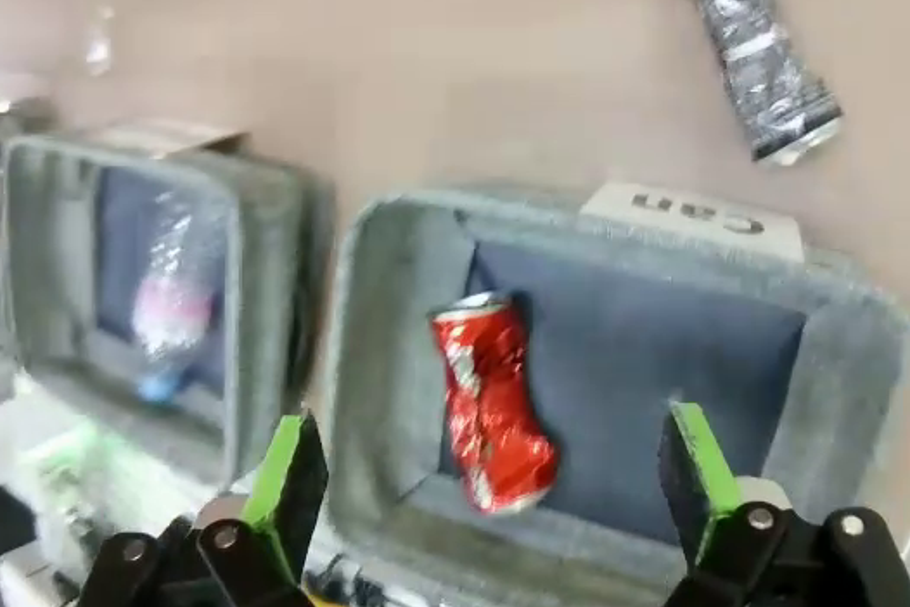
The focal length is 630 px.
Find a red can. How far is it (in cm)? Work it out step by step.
Location: (506, 457)
Edges: (464, 297), (519, 508)
Apparent size = sqrt((519 - 464)^2 + (508 - 297)^2) = 218 px
Actual size ≈ 12.7 cm
Depth = focal length * actual size / apparent size = 630 * 12.7 / 218 = 36.7 cm
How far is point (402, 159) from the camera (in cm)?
40.7
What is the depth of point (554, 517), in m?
0.380
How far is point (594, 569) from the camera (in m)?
0.360
